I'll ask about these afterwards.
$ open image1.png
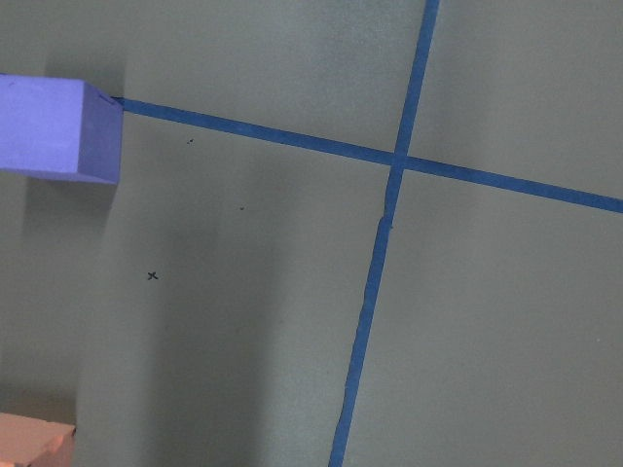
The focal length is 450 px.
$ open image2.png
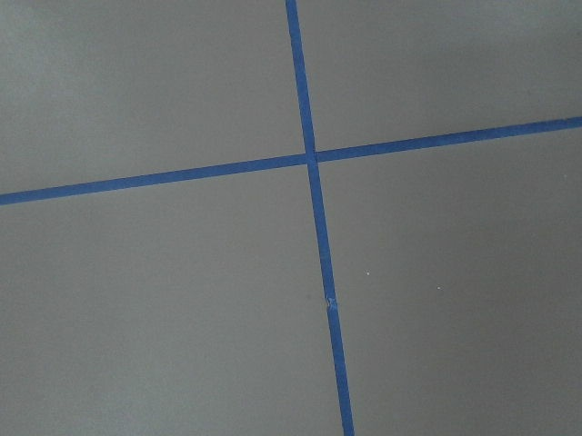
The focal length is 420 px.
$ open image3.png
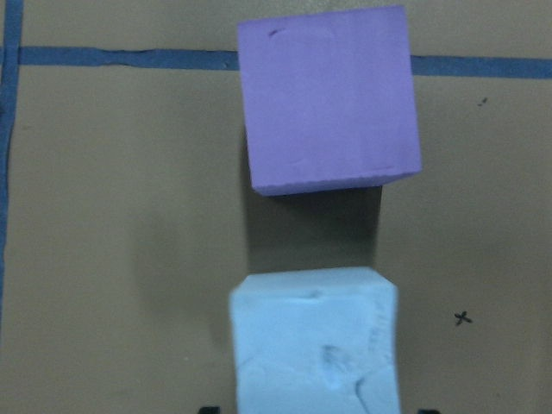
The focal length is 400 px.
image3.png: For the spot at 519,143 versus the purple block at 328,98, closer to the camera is the purple block at 328,98.
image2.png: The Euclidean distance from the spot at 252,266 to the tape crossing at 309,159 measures 0.113 metres.
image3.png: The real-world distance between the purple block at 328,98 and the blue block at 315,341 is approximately 0.084 metres.
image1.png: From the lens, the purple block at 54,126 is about 0.283 metres away.
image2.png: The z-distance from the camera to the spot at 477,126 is 0.390 metres.
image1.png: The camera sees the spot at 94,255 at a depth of 0.342 metres.
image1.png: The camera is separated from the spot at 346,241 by 0.343 metres.
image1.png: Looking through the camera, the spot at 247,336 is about 0.342 metres away.
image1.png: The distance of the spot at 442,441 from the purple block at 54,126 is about 0.350 metres.
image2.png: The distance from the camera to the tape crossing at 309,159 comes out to 0.393 metres.
